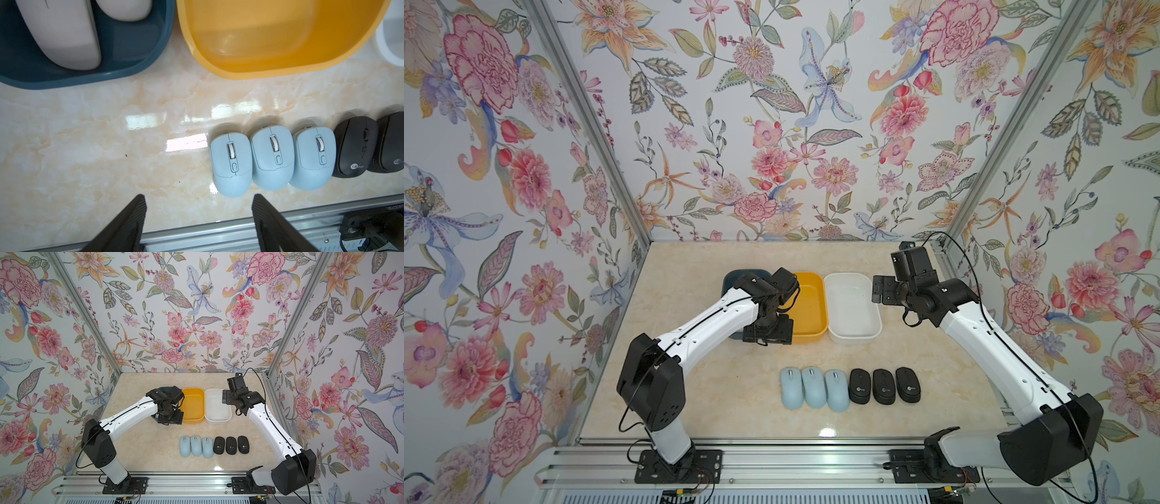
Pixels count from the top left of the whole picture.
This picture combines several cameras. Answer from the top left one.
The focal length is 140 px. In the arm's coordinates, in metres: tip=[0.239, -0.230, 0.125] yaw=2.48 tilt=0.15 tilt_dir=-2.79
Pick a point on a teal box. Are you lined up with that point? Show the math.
Teal box: pixel (87, 80)
Where the gripper would land: (193, 131)
Gap right in the picture ≈ -0.087 m
Gap up in the picture ≈ 0.073 m
Picture right, in the arm's axes = (cos(yaw), sin(yaw)) = (cos(2.48), sin(2.48)) = (-0.789, 0.614)
Picture up, in the arm's axes = (-sin(yaw), cos(yaw)) = (-0.614, -0.789)
Move = gap right · picture right + gap up · picture up = -0.087 · (-0.789, 0.614) + 0.073 · (-0.614, -0.789) = (0.024, -0.111) m
Goal = tip + move = (0.239, -0.230) + (0.024, -0.111) = (0.263, -0.341) m
Distance to move = √(0.024² + (-0.111)²) = 0.114 m
Lined up (within 0.02 m)? 0.114 ≥ 0.02, so no
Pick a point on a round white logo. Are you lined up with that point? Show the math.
Round white logo: pixel (353, 167)
Where the gripper would land: (193, 131)
Gap right in the picture ≈ 0.237 m
Gap up in the picture ≈ -0.051 m
Picture right, in the arm's axes = (cos(yaw), sin(yaw)) = (cos(2.48), sin(2.48)) = (-0.789, 0.614)
Picture up, in the arm's axes = (-sin(yaw), cos(yaw)) = (-0.614, -0.789)
Move = gap right · picture right + gap up · picture up = 0.237 · (-0.789, 0.614) + (-0.051) · (-0.614, -0.789) = (-0.156, 0.186) m
Goal = tip + move = (0.239, -0.230) + (-0.156, 0.186) = (0.083, -0.044) m
Distance to move = √((-0.156)² + 0.186²) = 0.243 m
Lined up (within 0.02 m)? 0.243 ≥ 0.02, so no
